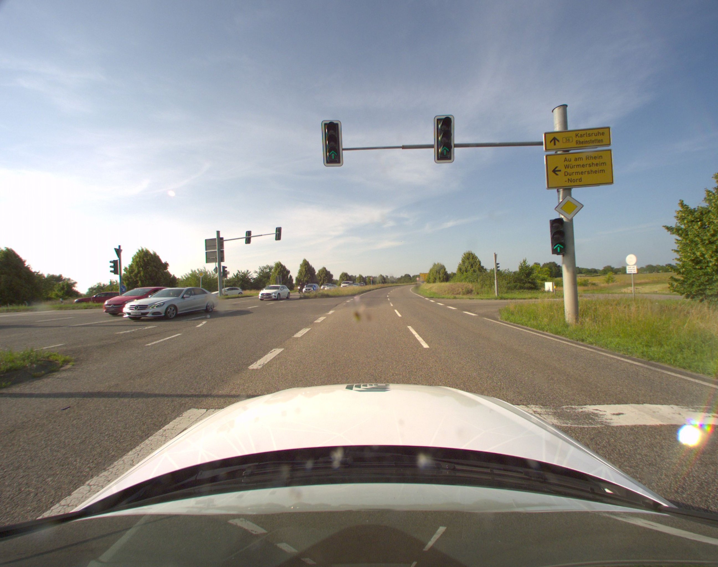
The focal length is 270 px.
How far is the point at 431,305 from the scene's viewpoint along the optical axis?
18437mm

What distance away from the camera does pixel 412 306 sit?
17.7 meters

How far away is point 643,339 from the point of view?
6.10m

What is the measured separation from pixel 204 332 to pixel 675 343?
1197 cm

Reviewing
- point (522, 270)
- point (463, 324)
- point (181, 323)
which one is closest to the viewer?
point (463, 324)

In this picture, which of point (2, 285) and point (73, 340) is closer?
point (73, 340)

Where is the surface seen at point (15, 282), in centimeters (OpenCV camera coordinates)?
(-4339, 12, 3345)

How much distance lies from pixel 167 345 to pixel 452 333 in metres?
7.75

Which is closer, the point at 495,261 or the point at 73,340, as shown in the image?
the point at 73,340

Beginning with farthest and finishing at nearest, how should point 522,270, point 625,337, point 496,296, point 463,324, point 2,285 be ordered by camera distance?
point 2,285
point 522,270
point 496,296
point 463,324
point 625,337

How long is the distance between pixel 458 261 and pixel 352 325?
4106 centimetres

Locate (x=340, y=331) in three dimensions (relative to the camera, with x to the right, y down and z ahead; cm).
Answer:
(-74, 157, 860)

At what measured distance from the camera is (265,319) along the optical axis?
1190 centimetres

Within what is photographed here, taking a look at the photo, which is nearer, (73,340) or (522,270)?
(73,340)

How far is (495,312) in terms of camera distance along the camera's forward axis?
533 inches

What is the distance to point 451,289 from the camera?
31641mm

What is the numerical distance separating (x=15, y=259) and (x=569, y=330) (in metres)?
57.6

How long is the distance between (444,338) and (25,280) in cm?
5407

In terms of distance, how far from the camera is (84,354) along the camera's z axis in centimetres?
601

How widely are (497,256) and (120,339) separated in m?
25.5

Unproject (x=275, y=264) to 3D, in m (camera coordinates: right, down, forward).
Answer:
(-22.60, -4.31, 68.76)

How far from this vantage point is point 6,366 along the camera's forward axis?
448 centimetres

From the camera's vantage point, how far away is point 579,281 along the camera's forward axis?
54002 mm
